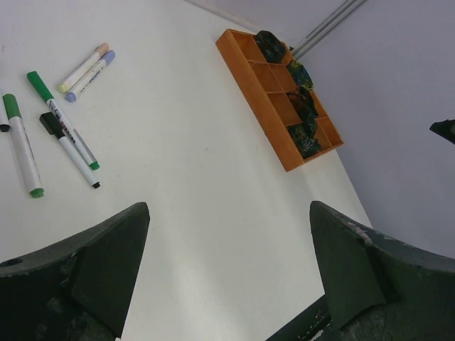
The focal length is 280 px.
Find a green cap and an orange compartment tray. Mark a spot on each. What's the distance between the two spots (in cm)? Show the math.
Green cap: pixel (38, 85), depth ≈ 32.5 cm
Orange compartment tray: pixel (259, 107), depth ≈ 61.1 cm
Gap across the image ≈ 29.3 cm
Depth gap = 61.1 − 32.5 = 28.6 cm
Total distance = √(gap across the image² + depth gap²) = √(29.3² + 28.6²) = 40.9 cm
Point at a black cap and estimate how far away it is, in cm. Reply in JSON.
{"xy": [48, 123], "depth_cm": 31.5}
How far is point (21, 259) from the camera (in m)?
0.076
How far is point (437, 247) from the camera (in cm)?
73.1
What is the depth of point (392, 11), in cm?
76.9
